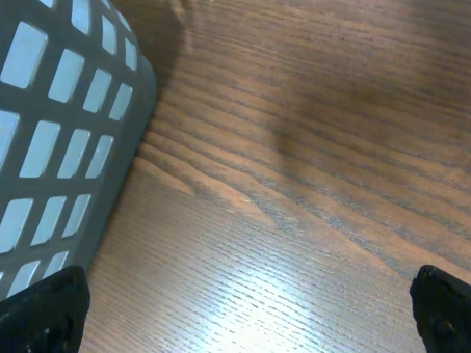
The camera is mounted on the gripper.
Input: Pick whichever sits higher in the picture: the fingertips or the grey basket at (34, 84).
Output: The grey basket at (34, 84).
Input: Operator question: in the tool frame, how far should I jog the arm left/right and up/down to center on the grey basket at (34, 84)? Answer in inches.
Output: 3.0 in left, 1.8 in up.
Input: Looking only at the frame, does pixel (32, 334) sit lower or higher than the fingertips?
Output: Lower.
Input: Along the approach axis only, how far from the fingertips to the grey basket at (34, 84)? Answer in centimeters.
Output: 5.3 cm.
